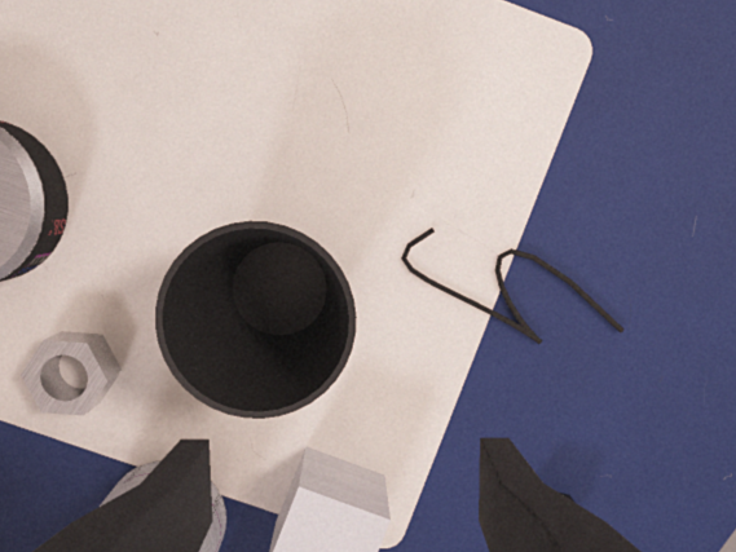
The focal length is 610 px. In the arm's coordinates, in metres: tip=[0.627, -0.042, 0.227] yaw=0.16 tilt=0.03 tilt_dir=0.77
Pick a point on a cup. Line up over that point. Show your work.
Cup: pixel (255, 319)
Going straight down, the gripper lands at: (346, 332)
Error right in the image ~ -0.048 m
Error up in the image ~ 0.009 m
Image right, in the arm's axes = (cos(yaw), sin(yaw)) = (cos(0.16), sin(0.16)) = (0.987, 0.159)
Image up, in the arm's axes = (-sin(yaw), cos(yaw)) = (-0.159, 0.987)
Move = error right * image right + error up * image up = -0.048 * (0.987, 0.159) + 0.009 * (-0.159, 0.987) = (-0.049, 0.001) m
New position = tip + move = (0.627, -0.042) + (-0.049, 0.001) = (0.578, -0.041) m
Length of the move = sqrt((-0.049)**2 + 0.001**2) = 0.049 m
Lined up already (within 0.02 m)? 0.049 >= 0.02, so no
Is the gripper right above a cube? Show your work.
Cube: pixel (330, 516)
Going straight down, the gripper lands at: (346, 332)
Error right in the image ~ -0.009 m
Error up in the image ~ -0.080 m
Image right, in the arm's axes = (cos(yaw), sin(yaw)) = (cos(0.16), sin(0.16)) = (0.987, 0.159)
Image up, in the arm's axes = (-sin(yaw), cos(yaw)) = (-0.159, 0.987)
Move = error right * image right + error up * image up = -0.009 * (0.987, 0.159) + (-0.080) * (-0.159, 0.987) = (0.004, -0.080) m
New position = tip + move = (0.627, -0.042) + (0.004, -0.080) = (0.631, -0.122) m
Length of the move = sqrt(0.004**2 + (-0.080)**2) = 0.080 m
Lined up (within 0.02 m)? 0.080 >= 0.02, so no
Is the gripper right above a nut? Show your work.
Nut: pixel (53, 383)
Going straight down, the gripper lands at: (346, 332)
Error right in the image ~ -0.156 m
Error up in the image ~ -0.023 m
Image right, in the arm's axes = (cos(yaw), sin(yaw)) = (cos(0.16), sin(0.16)) = (0.987, 0.159)
Image up, in the arm's axes = (-sin(yaw), cos(yaw)) = (-0.159, 0.987)
Move = error right * image right + error up * image up = -0.156 * (0.987, 0.159) + (-0.023) * (-0.159, 0.987) = (-0.150, -0.048) m
New position = tip + move = (0.627, -0.042) + (-0.150, -0.048) = (0.477, -0.090) m
Length of the move = sqrt((-0.150)**2 + (-0.048)**2) = 0.157 m
Lined up (within 0.02 m)? 0.157 >= 0.02, so no
